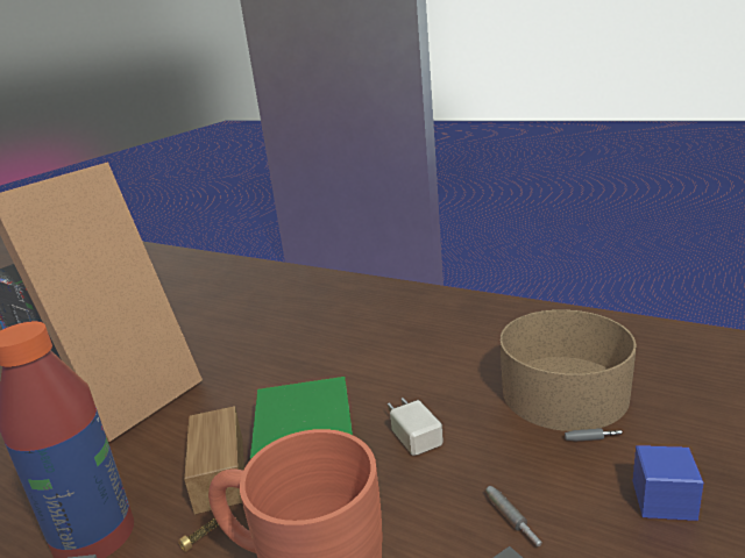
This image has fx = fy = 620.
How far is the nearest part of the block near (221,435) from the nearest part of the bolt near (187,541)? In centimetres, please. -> About 0.9 centimetres
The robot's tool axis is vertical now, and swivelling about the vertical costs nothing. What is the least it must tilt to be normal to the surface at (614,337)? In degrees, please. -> About 89°
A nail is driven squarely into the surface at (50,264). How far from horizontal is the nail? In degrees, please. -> About 15°
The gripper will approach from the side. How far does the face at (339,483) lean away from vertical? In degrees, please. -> About 3°
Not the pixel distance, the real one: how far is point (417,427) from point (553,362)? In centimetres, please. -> About 16.1 centimetres
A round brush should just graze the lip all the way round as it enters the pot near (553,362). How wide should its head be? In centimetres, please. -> About 10.0 centimetres
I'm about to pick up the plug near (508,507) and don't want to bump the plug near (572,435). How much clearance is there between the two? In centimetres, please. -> About 7.7 centimetres
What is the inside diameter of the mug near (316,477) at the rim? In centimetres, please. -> About 6.8 centimetres
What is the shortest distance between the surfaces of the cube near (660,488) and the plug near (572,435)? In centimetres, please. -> About 4.4 centimetres
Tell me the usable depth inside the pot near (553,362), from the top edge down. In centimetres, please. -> About 4.7 centimetres
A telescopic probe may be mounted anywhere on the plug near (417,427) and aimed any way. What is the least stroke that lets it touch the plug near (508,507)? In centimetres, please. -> About 5.9 centimetres
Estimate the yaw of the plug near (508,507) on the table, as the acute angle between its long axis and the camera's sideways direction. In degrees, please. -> About 66°
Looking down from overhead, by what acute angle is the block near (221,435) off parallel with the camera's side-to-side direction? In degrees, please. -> About 77°
